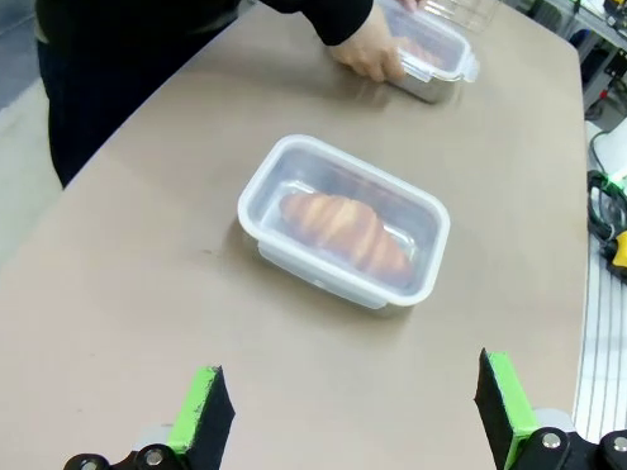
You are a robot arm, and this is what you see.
Question: Point (265,222) or point (414,143): which one is nearer the camera?
Answer: Comparing point (265,222) and point (414,143), the smaller distance from the camera belongs to point (265,222).

Question: Give the depth of point (617,285) relative to the camera. I need it in cm.
Answer: From the lens, point (617,285) is about 74.1 cm away.

Question: So is point (215,364) further from the camera than 16 cm, would you say?
Answer: Yes.

Question: Find the depth of point (224,184). I need it in cm.
Answer: Point (224,184) appears at a camera distance of 48.6 cm.

